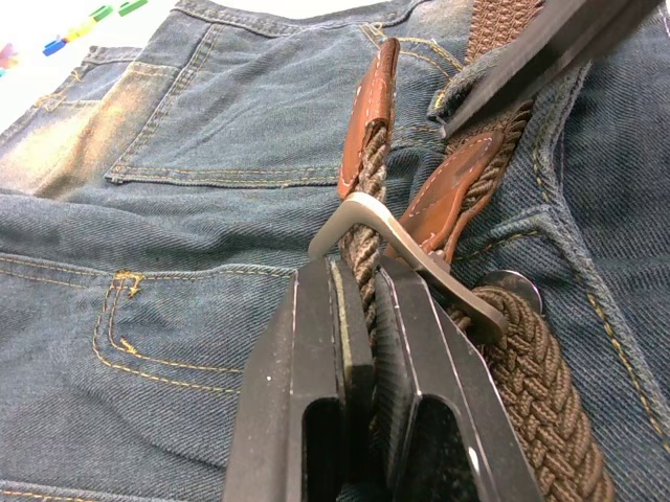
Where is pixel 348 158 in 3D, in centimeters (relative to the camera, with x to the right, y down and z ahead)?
(0.3, -2.3, 10.4)

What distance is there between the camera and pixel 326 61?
23.2 cm

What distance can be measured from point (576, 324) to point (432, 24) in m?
0.176

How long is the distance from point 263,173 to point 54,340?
9.7cm

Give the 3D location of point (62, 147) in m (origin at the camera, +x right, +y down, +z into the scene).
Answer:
(-0.184, -0.068, 0.276)

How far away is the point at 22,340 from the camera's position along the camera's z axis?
149 millimetres

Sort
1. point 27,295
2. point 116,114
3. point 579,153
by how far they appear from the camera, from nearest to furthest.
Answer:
point 579,153 < point 27,295 < point 116,114

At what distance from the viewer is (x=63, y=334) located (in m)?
0.142

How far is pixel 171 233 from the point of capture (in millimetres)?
150

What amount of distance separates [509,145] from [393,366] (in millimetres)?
77

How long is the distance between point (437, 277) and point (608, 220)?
5.9 centimetres

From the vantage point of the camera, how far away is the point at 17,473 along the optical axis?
11.2cm

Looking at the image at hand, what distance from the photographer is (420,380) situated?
0.058 metres

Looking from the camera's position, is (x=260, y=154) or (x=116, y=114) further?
(x=116, y=114)

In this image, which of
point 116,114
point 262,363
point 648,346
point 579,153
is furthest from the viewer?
point 116,114

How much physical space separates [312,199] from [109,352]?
3.13 inches

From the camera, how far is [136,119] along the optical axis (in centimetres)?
25.6

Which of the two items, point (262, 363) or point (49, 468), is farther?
point (49, 468)

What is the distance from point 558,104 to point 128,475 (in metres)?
0.149

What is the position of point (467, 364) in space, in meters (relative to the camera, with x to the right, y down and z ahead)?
(0.020, 0.017, 0.062)

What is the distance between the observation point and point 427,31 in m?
0.204

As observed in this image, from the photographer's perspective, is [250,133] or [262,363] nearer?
[262,363]

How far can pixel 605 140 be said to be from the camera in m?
0.119
